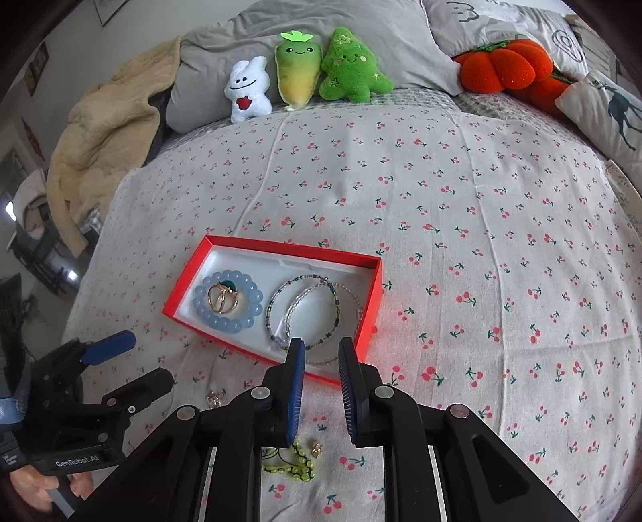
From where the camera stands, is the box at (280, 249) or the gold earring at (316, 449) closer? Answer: The gold earring.
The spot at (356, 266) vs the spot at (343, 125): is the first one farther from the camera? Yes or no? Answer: No.
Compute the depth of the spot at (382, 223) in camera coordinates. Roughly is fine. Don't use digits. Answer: Two hundred forty-six millimetres.
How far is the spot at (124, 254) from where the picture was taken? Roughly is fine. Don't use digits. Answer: Three hundred fifty-six millimetres.
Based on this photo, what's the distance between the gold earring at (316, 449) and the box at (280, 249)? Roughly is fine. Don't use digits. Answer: One hundred sixty-three millimetres.
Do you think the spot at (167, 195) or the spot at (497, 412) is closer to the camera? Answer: The spot at (497, 412).
